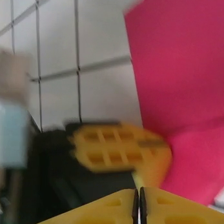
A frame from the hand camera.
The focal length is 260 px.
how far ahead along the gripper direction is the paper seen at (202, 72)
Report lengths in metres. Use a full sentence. The approach-axis offset between the TCP and the paper seen at (202, 72) is 0.084 meters.
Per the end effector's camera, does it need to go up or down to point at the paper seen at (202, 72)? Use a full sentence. The gripper, to aim squarely at the paper seen at (202, 72), must move in the image up.
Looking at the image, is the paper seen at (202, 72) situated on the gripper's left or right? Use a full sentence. To bring the tool in line with the paper seen at (202, 72), nudge it right.
